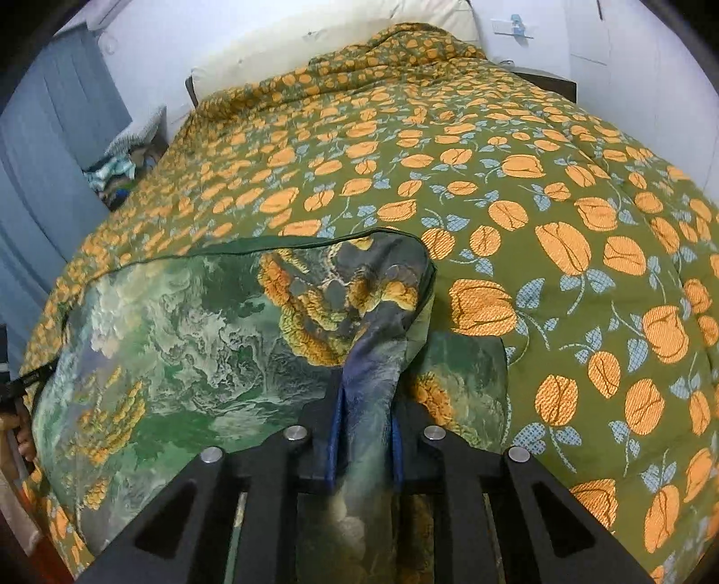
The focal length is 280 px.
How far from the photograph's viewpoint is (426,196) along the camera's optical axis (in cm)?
24.5

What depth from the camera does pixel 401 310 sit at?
0.11 m

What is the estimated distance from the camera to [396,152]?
32.1 cm

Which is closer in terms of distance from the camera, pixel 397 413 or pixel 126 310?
pixel 397 413

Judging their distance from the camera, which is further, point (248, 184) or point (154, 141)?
point (154, 141)

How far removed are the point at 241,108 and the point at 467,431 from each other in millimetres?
1407

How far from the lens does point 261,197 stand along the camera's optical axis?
34.2 cm

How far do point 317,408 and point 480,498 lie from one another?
56 millimetres

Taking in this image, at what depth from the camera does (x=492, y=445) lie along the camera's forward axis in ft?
0.32

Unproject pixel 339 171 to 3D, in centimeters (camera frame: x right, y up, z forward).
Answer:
(-3.2, 17.7, 32.3)

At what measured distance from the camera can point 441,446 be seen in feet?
0.23

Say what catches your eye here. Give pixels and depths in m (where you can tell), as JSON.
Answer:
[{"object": "cream pillow", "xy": [315, 45]}, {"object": "garment", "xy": [463, 382], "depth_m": 0.108}]

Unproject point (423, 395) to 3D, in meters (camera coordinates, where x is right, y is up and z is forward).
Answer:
(0.023, -0.033, 0.103)

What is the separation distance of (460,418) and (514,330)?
0.281 ft

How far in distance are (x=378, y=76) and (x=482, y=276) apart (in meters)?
1.07

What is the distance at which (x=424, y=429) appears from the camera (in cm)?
7.7

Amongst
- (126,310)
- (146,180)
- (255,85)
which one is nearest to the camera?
(126,310)

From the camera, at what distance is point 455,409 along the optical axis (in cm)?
10.1
